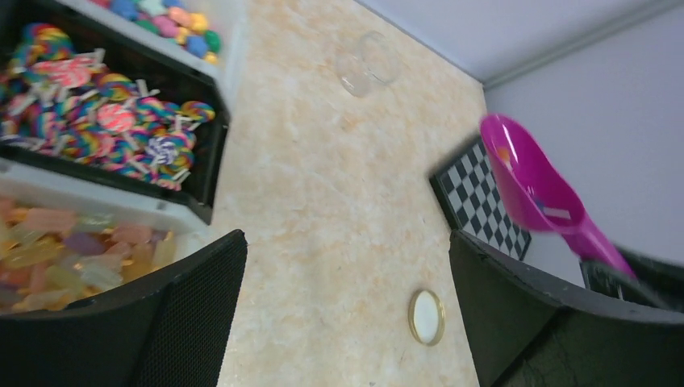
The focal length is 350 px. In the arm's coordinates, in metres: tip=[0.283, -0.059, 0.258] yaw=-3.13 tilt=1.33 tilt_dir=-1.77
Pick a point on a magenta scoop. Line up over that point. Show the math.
Magenta scoop: at (542, 203)
Going straight down, the gripper lands at: (173, 288)
Error right in the picture ≈ 0.213 m
Error up in the picture ≈ 0.067 m
Picture right, in the arm's axes = (cos(yaw), sin(yaw)) = (cos(-3.13), sin(-3.13)) = (-1.000, -0.012)
Picture up, in the arm's axes = (-sin(yaw), cos(yaw)) = (0.012, -1.000)
Move = error right * picture right + error up * picture up = 0.213 * (-1.000, -0.012) + 0.067 * (0.012, -1.000) = (-0.212, -0.070) m
New position = tip + move = (0.283, -0.059) + (-0.212, -0.070) = (0.071, -0.129) m
Distance to move = sqrt((-0.212)^2 + (-0.070)^2) = 0.223 m
Lined up to begin with (within 0.02 m)? 0.223 >= 0.02, so no
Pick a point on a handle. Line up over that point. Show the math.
Handle: at (587, 241)
Going straight down, the gripper lands at: (173, 288)
Error right in the picture ≈ 0.234 m
Error up in the picture ≈ 0.032 m
Picture right, in the arm's axes = (cos(yaw), sin(yaw)) = (cos(-3.13), sin(-3.13)) = (-1.000, -0.012)
Picture up, in the arm's axes = (-sin(yaw), cos(yaw)) = (0.012, -1.000)
Move = error right * picture right + error up * picture up = 0.234 * (-1.000, -0.012) + 0.032 * (0.012, -1.000) = (-0.234, -0.035) m
New position = tip + move = (0.283, -0.059) + (-0.234, -0.035) = (0.049, -0.094) m
Distance to move = sqrt((-0.234)^2 + (-0.035)^2) = 0.237 m
Lined up to begin with (within 0.02 m)? 0.237 >= 0.02, so no
